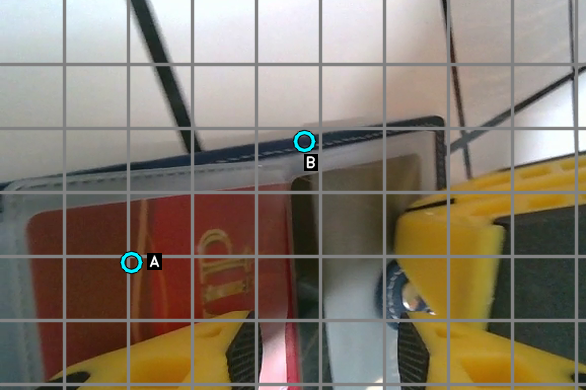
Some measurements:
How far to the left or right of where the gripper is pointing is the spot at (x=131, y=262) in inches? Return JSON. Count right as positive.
{"right_in": -1.5}
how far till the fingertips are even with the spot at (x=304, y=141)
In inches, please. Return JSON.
{"estimate_in": 1.3}
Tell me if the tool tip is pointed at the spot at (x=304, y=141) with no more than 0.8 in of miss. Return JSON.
{"estimate": false}
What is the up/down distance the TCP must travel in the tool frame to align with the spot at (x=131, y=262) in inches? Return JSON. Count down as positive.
{"down_in": -1.0}
